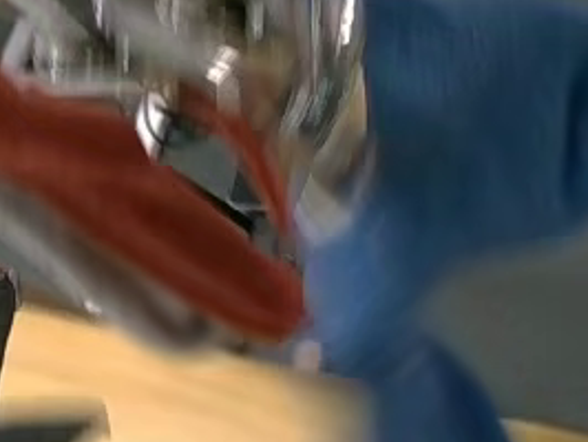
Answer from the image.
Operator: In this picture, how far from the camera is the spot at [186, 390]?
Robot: Roughly 0.476 m.
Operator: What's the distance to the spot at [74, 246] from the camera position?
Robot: It's about 0.317 m away.
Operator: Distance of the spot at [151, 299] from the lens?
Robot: 0.347 m from the camera.
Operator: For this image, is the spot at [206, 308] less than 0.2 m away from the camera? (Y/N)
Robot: N
